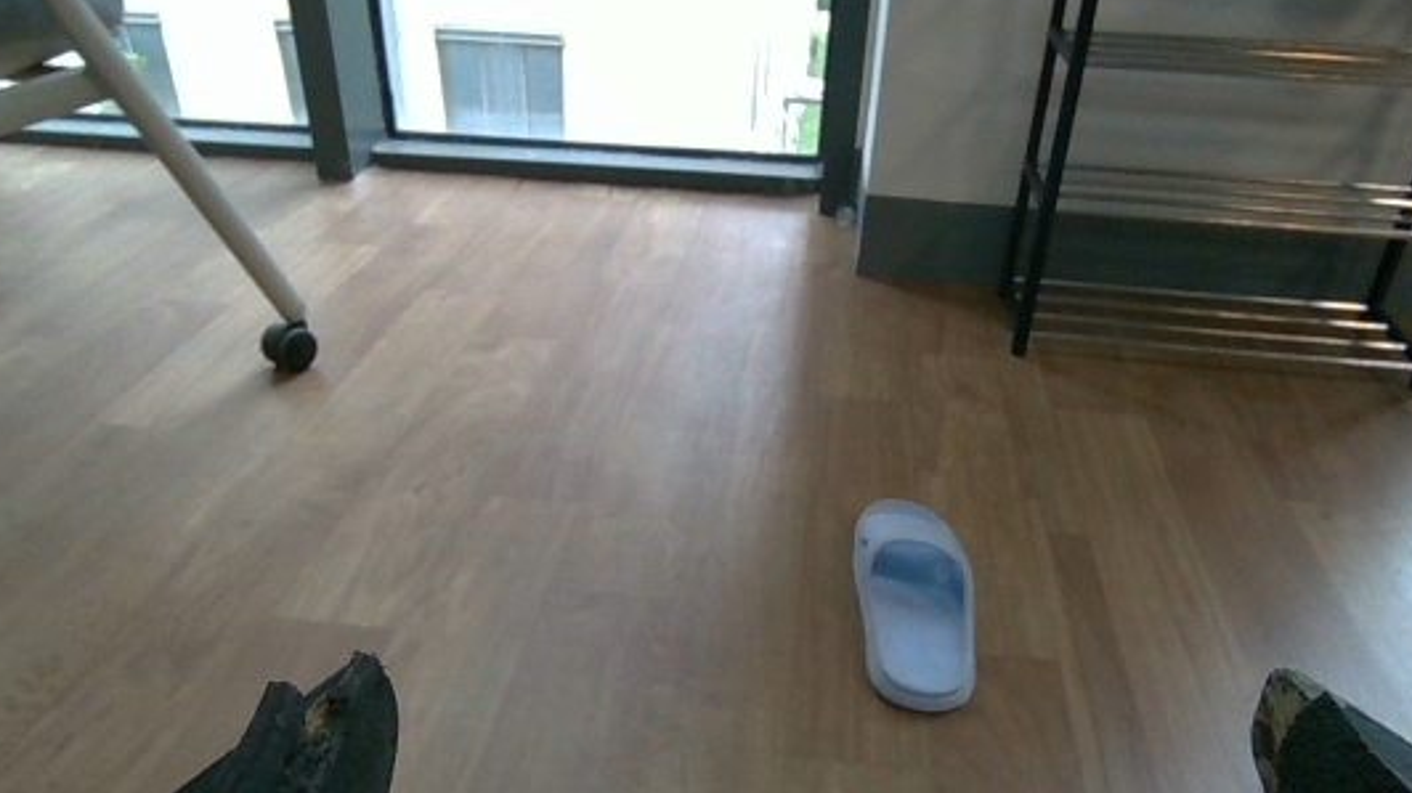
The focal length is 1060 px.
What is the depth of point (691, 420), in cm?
115.8
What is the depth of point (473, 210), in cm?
175.2
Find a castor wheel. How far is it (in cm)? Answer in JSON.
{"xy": [287, 343], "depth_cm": 121.2}
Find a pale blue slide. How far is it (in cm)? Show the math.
Location: (914, 576)
Edges: (862, 607), (973, 603)
Apparent size = √((973 − 862)² + (607 − 603)²) = 111 px
True size ≈ 9.0 cm
Distance from the camera = focal length × true size ÷ apparent size = 1060 × 9.0 ÷ 111 = 85.9 cm
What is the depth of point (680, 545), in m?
0.96
